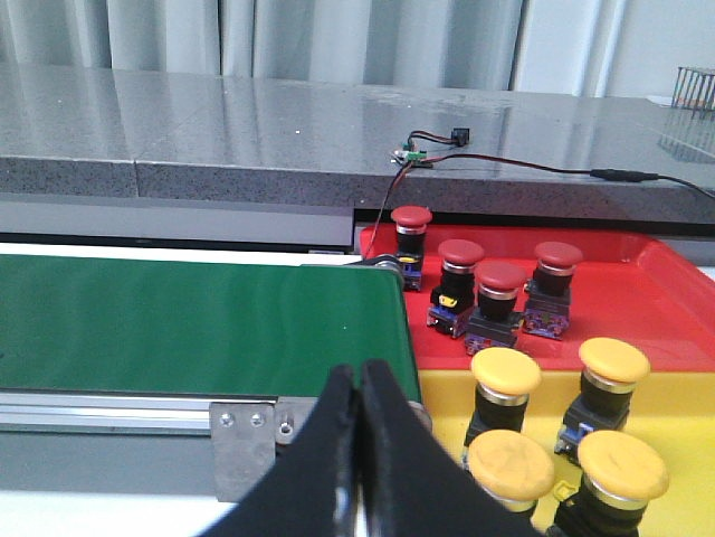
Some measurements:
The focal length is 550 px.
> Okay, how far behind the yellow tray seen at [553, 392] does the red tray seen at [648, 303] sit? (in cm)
15.4
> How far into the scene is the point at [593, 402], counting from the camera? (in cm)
32.6
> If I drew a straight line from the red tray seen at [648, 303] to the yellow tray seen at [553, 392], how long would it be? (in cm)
21.8
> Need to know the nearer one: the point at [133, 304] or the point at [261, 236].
point at [133, 304]
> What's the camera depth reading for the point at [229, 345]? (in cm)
32.4
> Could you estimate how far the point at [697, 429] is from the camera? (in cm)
38.0
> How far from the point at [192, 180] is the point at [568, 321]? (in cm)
37.6
